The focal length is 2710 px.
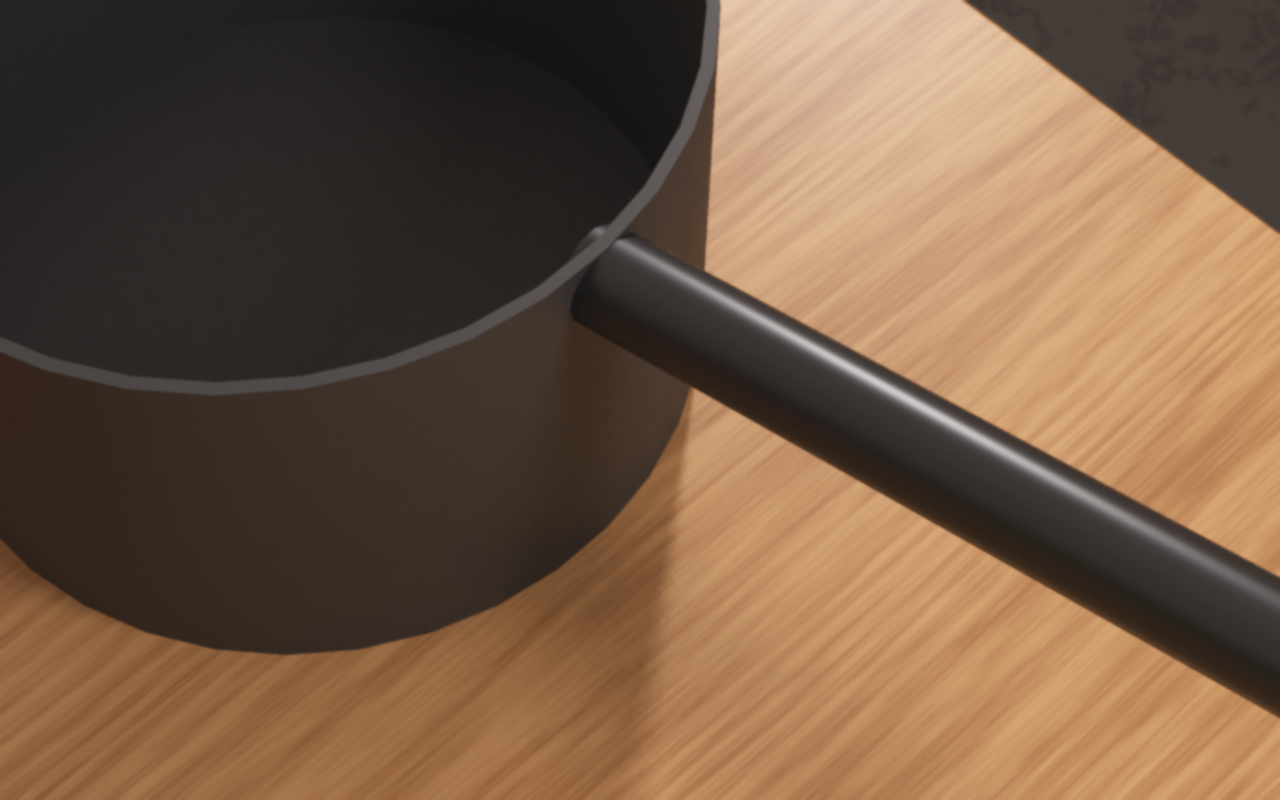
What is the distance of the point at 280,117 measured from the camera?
709 mm

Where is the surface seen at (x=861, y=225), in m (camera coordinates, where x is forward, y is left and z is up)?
(0.693, -0.057, 0.045)

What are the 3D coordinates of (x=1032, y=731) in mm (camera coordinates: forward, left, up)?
(614, -89, -75)

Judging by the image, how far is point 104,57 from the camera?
710 mm

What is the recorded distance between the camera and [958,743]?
613mm

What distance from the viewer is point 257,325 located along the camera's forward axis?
0.673 metres

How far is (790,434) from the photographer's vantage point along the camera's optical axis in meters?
0.523

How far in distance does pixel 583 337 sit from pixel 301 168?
0.160m

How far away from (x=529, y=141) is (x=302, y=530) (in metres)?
0.164

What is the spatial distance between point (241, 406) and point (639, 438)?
0.409ft

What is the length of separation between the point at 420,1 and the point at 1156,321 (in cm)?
21.0

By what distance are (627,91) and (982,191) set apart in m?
0.095

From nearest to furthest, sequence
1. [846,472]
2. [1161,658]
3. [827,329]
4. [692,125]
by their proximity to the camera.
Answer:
[846,472] < [692,125] < [1161,658] < [827,329]

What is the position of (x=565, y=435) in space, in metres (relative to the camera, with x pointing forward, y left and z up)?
(0.592, 0.016, -0.008)

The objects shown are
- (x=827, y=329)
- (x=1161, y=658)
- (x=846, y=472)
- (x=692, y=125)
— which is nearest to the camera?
(x=846, y=472)

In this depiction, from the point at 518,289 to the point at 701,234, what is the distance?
7.6 cm

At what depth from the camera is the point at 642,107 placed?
2.249 feet

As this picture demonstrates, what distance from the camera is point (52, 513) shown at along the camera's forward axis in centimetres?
59.5

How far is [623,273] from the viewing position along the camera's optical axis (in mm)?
543

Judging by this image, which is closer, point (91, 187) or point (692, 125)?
point (692, 125)

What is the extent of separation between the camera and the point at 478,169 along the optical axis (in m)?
0.699
